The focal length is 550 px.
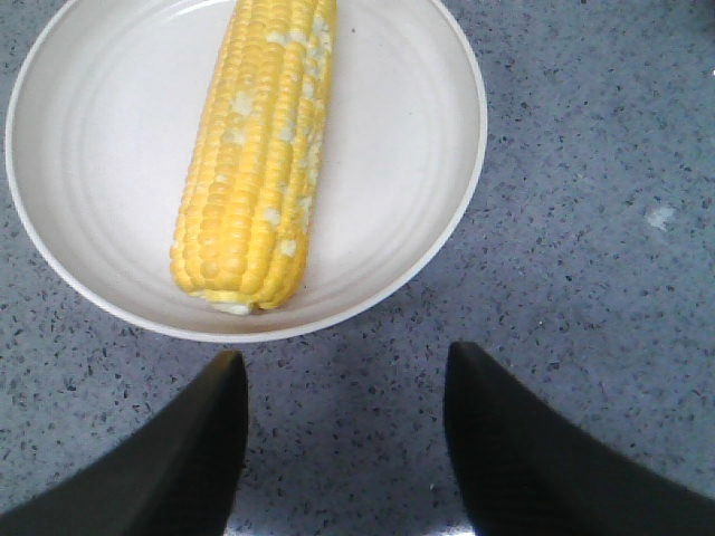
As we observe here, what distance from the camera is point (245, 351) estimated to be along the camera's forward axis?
0.215 m

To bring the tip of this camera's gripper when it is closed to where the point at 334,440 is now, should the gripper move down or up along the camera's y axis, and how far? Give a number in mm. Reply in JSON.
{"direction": "down", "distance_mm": 43}

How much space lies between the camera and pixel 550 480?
0.070 m

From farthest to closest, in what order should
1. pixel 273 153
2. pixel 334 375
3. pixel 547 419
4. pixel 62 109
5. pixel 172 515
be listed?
pixel 62 109, pixel 334 375, pixel 273 153, pixel 547 419, pixel 172 515

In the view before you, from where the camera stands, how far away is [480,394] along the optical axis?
97 millimetres

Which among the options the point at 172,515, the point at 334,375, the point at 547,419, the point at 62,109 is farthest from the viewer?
the point at 62,109

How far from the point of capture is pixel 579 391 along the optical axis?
214 mm

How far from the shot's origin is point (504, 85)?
26.0 centimetres

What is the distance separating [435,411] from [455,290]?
48 millimetres

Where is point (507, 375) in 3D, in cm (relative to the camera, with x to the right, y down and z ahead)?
(3.0, 2.4, 10.1)

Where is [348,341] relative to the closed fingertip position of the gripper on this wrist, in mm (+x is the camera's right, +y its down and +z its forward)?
(1, 8, 97)

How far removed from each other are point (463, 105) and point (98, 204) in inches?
6.23

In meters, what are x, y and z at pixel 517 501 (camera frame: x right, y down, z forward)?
(0.025, 0.038, 0.081)

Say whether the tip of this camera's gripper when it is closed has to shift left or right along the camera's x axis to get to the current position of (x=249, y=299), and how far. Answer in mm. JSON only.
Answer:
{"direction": "left", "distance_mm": 32}

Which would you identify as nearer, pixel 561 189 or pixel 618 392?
pixel 618 392

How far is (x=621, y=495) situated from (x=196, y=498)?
0.182 ft

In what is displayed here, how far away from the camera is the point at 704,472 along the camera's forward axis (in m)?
0.203

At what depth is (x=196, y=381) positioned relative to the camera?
98mm

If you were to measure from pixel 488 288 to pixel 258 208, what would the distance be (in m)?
0.101

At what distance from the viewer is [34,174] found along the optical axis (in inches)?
8.70

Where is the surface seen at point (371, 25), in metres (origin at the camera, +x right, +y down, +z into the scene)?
(0.013, -0.104, 0.262)

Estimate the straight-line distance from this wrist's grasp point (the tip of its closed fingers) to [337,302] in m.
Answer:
0.087

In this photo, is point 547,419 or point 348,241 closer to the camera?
point 547,419

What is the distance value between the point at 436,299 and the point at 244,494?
0.335 ft

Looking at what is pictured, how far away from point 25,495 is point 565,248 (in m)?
0.227

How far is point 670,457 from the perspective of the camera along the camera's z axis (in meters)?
0.205
